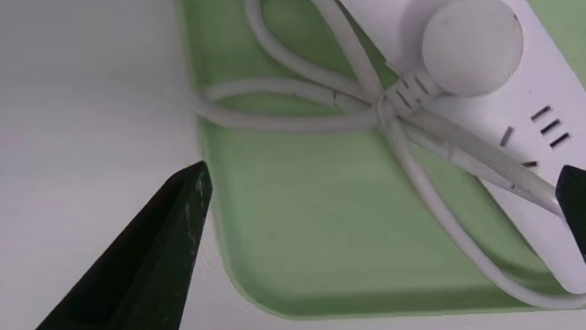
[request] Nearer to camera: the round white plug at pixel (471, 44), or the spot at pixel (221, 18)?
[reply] the round white plug at pixel (471, 44)
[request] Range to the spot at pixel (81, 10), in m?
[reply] 0.209 m
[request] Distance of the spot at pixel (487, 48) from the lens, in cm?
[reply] 14.1 cm
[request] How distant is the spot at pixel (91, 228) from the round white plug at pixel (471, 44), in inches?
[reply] 7.6 in
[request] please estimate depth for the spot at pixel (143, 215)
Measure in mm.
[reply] 102 mm
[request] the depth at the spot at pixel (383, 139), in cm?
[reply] 20.1 cm
